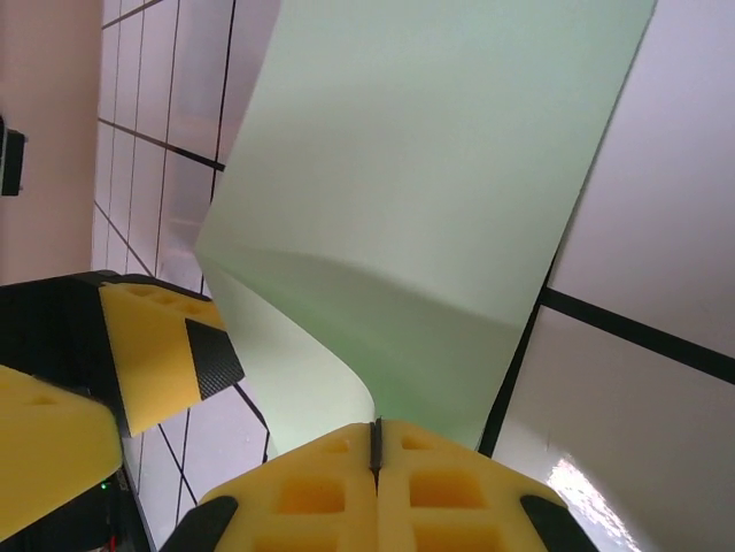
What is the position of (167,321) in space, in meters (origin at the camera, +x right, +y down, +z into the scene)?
(-0.068, 0.014, 0.154)

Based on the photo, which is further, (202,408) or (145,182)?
(145,182)

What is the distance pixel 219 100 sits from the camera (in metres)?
0.240

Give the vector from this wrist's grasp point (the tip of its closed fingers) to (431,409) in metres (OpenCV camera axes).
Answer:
(0.015, 0.000, 0.027)

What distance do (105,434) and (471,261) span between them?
3.55 inches

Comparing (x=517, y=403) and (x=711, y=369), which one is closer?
(x=711, y=369)

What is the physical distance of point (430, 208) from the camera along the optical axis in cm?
11.8

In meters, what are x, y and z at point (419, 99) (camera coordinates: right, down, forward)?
(0.014, -0.048, 0.121)

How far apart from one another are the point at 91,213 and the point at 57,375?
0.513 metres

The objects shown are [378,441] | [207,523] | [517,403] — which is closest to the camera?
[207,523]

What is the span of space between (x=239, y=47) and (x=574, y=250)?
0.198m

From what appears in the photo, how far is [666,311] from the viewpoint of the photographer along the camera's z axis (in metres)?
0.079

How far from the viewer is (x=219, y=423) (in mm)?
245

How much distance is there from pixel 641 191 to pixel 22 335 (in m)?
0.188

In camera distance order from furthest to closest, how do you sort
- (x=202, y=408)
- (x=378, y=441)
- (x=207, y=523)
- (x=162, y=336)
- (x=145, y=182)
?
1. (x=145, y=182)
2. (x=202, y=408)
3. (x=162, y=336)
4. (x=378, y=441)
5. (x=207, y=523)

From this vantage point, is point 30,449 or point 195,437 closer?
point 30,449

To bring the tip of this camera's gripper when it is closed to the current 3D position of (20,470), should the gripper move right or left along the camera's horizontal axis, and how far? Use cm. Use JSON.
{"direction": "left", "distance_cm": 6.9}

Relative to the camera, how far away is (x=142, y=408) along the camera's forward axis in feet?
0.540

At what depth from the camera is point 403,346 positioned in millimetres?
124

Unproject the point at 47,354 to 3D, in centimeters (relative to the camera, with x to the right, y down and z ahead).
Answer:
(-11.5, 2.7, 16.2)

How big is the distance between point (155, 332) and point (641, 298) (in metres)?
0.145

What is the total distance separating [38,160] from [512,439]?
0.652m

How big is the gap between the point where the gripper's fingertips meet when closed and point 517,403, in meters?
0.034

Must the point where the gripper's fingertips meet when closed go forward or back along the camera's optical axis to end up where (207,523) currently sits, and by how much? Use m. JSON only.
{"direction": "back", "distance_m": 0.035}

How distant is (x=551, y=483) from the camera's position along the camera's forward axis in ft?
0.317

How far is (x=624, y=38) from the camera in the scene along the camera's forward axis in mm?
84

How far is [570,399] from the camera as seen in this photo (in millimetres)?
93
